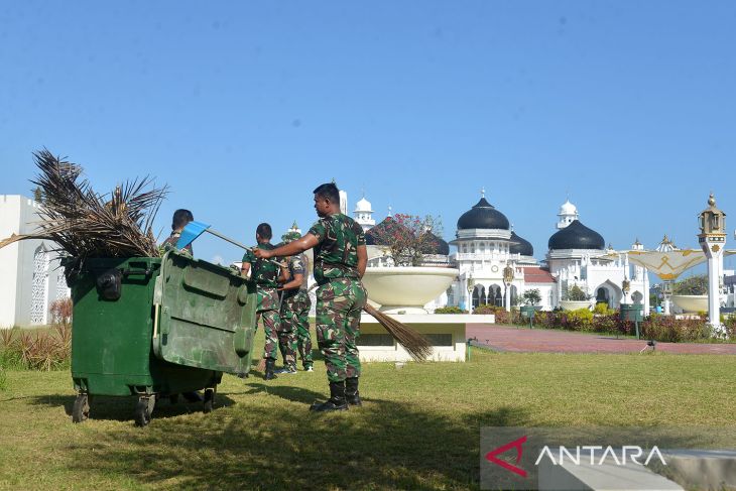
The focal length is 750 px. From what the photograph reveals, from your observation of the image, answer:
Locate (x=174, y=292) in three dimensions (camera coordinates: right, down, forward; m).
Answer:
(-1.23, 0.30, 4.76)

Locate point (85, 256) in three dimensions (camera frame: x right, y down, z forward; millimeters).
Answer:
(-1849, 73, 4898)

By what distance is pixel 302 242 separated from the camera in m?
5.09

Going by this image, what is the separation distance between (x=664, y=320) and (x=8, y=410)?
17404 millimetres

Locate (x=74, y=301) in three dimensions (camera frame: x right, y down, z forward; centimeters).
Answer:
(-191, 37, 486)

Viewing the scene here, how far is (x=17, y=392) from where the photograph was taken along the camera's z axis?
6562 millimetres

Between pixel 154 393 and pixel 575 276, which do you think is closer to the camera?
pixel 154 393

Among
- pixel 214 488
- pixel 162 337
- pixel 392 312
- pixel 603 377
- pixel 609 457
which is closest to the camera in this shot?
pixel 609 457

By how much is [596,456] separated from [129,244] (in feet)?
10.7

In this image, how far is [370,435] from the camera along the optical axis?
14.4 feet

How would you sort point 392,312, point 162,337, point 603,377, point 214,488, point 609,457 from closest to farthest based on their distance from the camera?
point 609,457 < point 214,488 < point 162,337 < point 603,377 < point 392,312

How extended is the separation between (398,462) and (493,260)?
7698 centimetres

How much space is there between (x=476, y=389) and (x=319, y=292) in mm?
1994

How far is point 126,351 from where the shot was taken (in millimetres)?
4707

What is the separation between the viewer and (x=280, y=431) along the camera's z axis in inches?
179

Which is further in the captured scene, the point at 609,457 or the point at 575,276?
the point at 575,276

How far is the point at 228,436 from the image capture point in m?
4.41

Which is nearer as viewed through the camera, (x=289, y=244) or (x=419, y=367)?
(x=289, y=244)

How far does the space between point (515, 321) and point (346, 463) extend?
31324 millimetres

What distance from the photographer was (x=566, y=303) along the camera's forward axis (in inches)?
1982

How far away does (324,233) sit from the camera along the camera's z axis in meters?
5.31

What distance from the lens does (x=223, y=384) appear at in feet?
23.6

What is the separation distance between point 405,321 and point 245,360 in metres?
4.50
